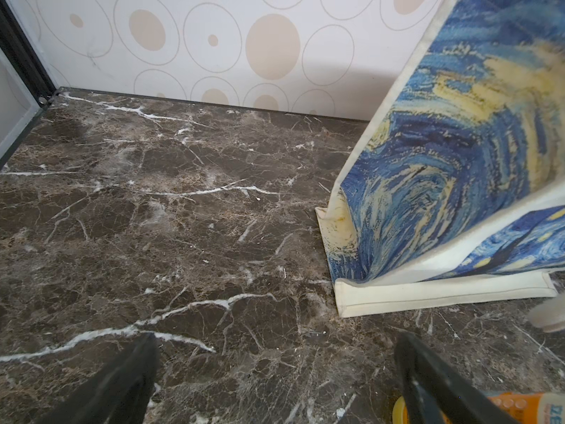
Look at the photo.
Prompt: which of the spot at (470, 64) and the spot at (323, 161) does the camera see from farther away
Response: the spot at (323, 161)

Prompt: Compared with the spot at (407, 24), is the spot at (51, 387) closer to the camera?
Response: yep

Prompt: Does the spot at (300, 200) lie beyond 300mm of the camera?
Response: yep

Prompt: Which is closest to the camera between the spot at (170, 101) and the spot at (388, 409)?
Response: the spot at (388, 409)

